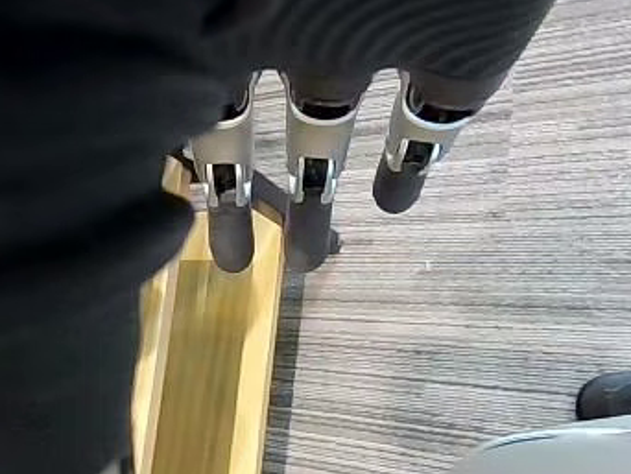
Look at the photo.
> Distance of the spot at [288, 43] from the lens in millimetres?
67 millimeters.
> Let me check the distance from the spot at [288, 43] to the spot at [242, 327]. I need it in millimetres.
501 millimeters.
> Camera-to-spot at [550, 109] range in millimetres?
563 millimeters.
